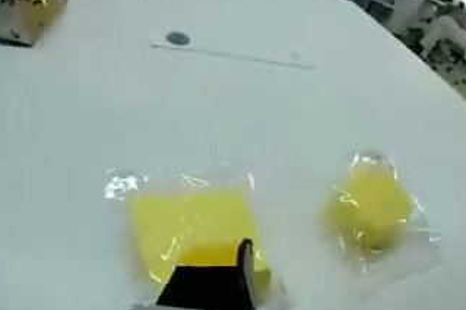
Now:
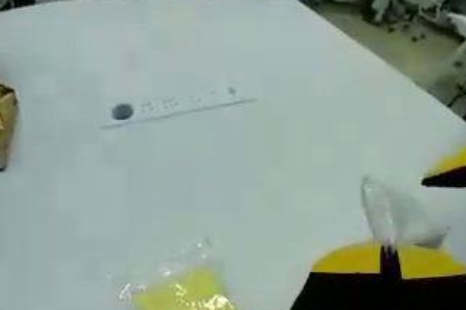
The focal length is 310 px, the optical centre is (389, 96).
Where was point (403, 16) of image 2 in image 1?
[449, 58]
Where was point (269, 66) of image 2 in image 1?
[330, 48]
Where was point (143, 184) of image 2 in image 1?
[180, 104]
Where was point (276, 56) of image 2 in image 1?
[338, 43]
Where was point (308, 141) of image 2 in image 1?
[364, 117]
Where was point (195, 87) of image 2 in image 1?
[255, 42]
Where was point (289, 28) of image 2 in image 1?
[351, 26]
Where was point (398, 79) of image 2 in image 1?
[451, 93]
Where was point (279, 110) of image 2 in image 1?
[337, 84]
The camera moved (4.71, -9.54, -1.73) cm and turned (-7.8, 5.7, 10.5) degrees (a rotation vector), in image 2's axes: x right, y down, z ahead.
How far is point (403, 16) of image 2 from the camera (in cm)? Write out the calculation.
Match in image 1: (449, 58)
Lens distortion: small
Corrected for the turn = (449, 58) rotated by (7.8, -5.7, -10.5) degrees = (407, 7)
Shift in y = 7 - 16 = -9 px, too small to triangulate
Estimated depth ≈ 406.4 cm
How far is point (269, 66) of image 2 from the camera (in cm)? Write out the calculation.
Match in image 1: (330, 48)
Lens distortion: too large to triangulate
Estimated depth ≈ 64.9 cm
